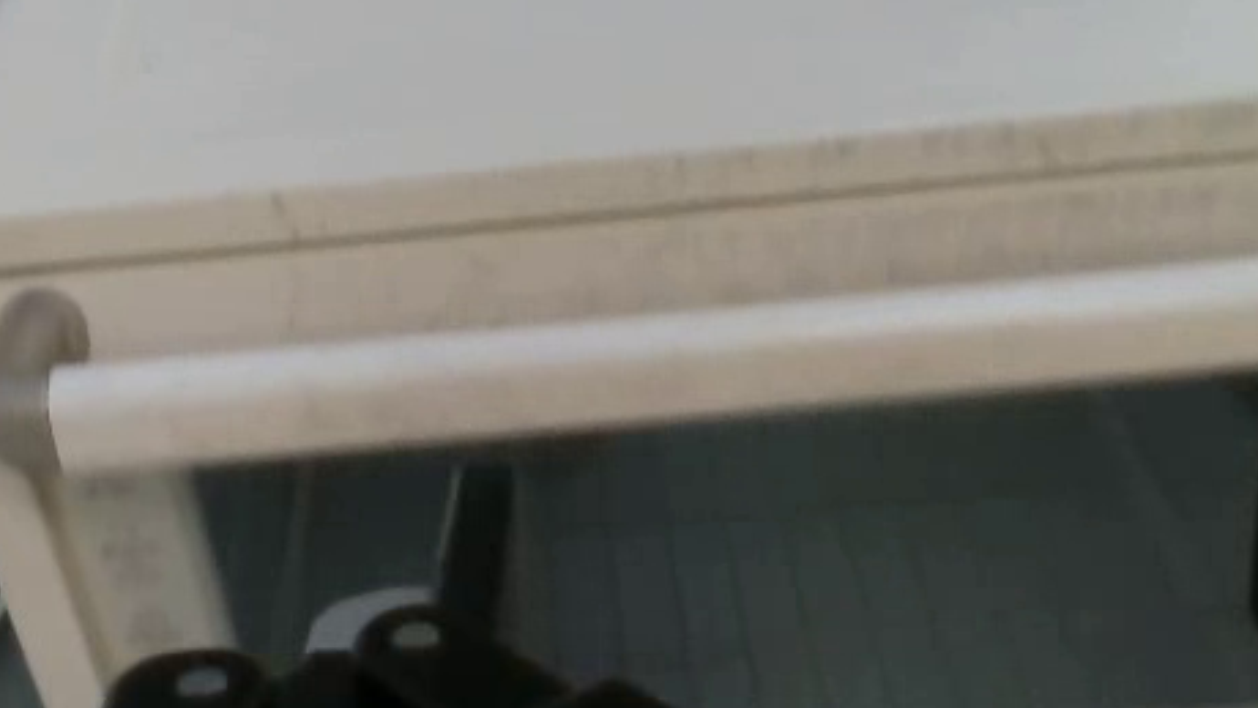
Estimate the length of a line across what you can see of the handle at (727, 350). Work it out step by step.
Real span ≈ 2.4 cm
Endpoints: (724, 308), (734, 414)
Span in the image = √((734 − 724)² + (414 − 308)²) = 106 px
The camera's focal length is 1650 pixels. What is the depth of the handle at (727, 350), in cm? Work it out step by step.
Distance from the camera = focal length × real span ÷ span in the image = 1650 × 2.4 ÷ 106 = 37.4 cm
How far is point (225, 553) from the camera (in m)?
0.47
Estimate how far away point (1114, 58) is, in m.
0.41
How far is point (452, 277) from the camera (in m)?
0.41
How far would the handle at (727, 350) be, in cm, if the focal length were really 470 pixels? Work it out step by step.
Distance from the camera = focal length × real span ÷ span in the image = 470 × 2.4 ÷ 106 = 10.6 cm
